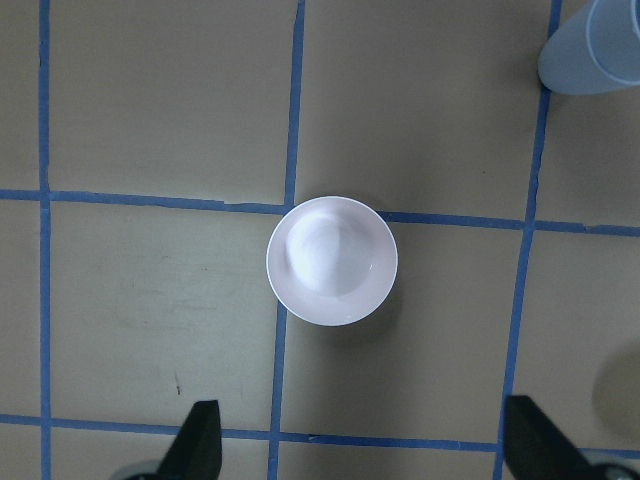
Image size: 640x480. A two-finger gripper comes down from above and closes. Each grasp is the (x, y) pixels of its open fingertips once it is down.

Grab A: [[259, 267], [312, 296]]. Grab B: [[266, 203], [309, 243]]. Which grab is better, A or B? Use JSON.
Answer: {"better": "B", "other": "slips"}

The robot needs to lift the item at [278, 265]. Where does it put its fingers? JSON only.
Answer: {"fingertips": [[275, 305], [314, 282]]}

